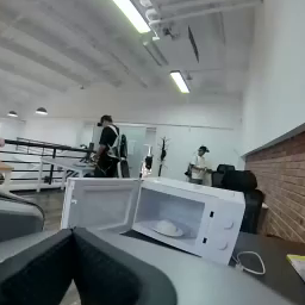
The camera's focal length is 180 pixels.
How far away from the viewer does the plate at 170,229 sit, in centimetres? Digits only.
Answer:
79.4
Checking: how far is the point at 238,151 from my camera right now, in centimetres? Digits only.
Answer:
491.1
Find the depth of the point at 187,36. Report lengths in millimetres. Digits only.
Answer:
2449
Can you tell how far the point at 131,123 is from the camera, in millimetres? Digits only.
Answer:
5653
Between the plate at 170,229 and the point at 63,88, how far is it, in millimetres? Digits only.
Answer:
5746
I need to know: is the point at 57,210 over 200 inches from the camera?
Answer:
no
